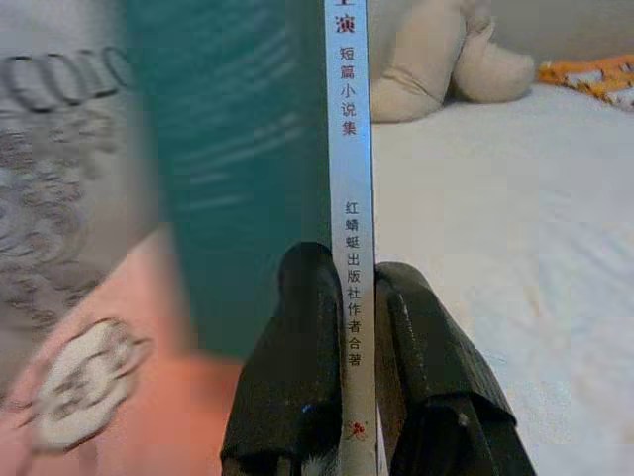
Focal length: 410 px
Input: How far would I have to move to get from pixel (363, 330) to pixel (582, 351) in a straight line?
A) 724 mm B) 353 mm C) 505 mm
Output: B
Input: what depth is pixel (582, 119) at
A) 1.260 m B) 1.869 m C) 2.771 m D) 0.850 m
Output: D
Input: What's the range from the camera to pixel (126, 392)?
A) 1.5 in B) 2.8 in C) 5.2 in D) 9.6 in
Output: D
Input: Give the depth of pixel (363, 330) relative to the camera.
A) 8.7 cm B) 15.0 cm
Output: A
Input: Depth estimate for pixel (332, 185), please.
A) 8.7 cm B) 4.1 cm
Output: A
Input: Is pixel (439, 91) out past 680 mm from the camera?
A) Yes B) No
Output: A
